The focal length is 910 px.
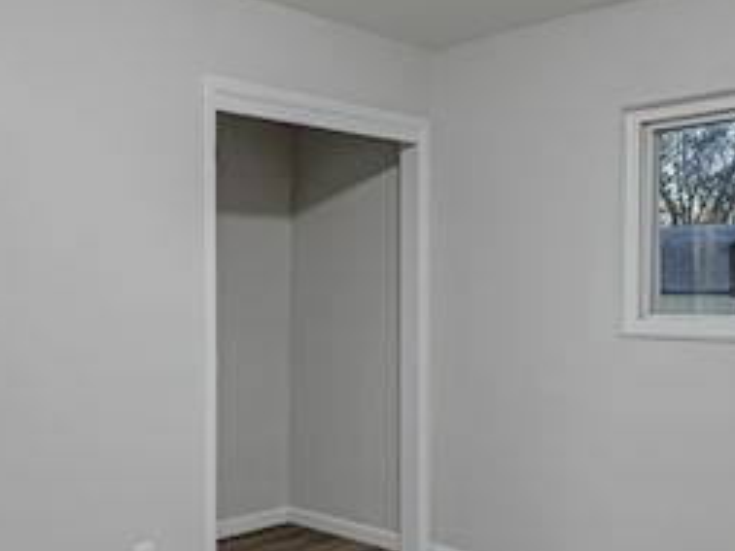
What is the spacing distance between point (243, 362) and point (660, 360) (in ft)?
7.57

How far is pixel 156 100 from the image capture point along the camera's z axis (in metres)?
3.25

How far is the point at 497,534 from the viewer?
4.09m

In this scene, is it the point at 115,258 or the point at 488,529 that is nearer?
the point at 115,258

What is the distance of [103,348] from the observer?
3065mm

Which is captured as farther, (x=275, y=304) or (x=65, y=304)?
(x=275, y=304)

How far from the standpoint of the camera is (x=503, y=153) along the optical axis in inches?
162

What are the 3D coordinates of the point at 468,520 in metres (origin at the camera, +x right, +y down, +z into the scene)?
(0.46, 1.14, 4.20)

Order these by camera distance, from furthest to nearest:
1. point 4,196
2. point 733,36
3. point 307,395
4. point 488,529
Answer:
point 307,395 → point 488,529 → point 733,36 → point 4,196

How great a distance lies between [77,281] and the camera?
9.82 feet

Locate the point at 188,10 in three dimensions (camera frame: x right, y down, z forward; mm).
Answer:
(-669, -975, 3352)

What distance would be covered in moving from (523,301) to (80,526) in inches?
82.0

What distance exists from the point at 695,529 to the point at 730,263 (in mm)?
1020

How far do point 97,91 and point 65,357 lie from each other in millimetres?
911

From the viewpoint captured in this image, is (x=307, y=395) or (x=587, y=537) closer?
(x=587, y=537)

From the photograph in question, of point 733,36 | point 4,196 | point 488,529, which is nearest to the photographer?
point 4,196

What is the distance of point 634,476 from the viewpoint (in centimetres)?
365

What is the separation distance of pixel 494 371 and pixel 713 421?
3.25ft

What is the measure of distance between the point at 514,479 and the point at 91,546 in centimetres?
189

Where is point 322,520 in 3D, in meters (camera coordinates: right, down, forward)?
(-0.26, 1.36, 4.97)

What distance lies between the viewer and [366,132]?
4091mm

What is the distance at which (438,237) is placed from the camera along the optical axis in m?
4.36

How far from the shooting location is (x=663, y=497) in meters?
3.57
